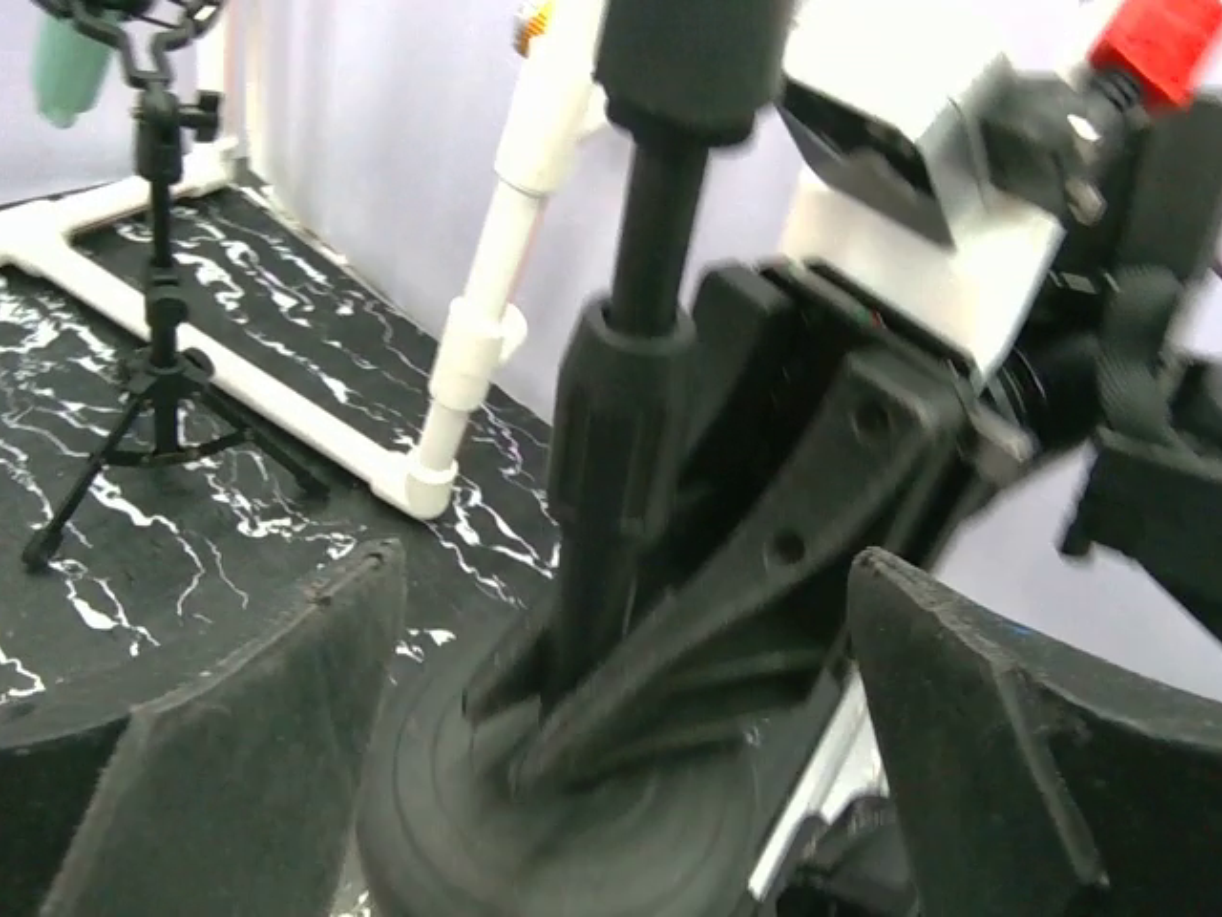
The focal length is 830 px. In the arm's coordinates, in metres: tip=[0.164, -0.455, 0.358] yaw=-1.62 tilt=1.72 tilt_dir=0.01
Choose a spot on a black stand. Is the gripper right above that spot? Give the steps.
Black stand: pixel (165, 371)
Spot straight below the gripper: (526, 739)
Offset right in the image: about -0.193 m
Offset up in the image: about 0.281 m
Image right, in the arm's axes = (cos(yaw), sin(yaw)) = (cos(-1.62), sin(-1.62)) = (-0.049, -0.999)
Image up, in the arm's axes = (-sin(yaw), cos(yaw)) = (0.999, -0.049)
Move = offset right * image right + offset up * image up = -0.193 * (-0.049, -0.999) + 0.281 * (0.999, -0.049) = (0.290, 0.179) m
Target = tip + move = (0.164, -0.455) + (0.290, 0.179) = (0.454, -0.276) m
Distance to move = sqrt(0.290^2 + 0.179^2) = 0.341 m
Lined up (within 0.02 m)? 0.341 >= 0.02, so no
